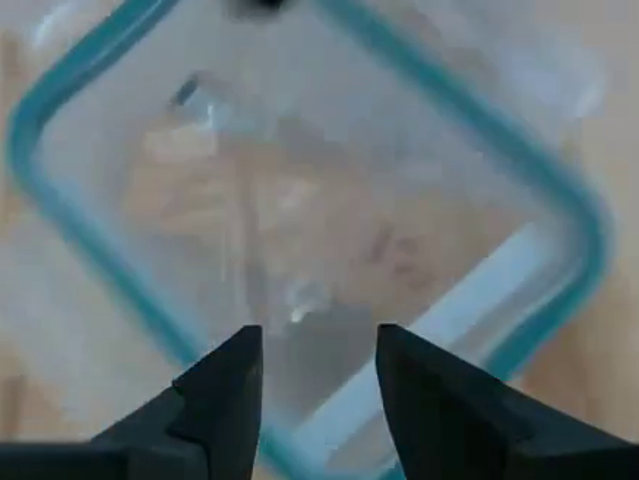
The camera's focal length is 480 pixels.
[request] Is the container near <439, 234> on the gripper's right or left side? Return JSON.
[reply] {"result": "right"}
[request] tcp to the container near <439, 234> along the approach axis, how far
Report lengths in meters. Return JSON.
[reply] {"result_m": 0.098}
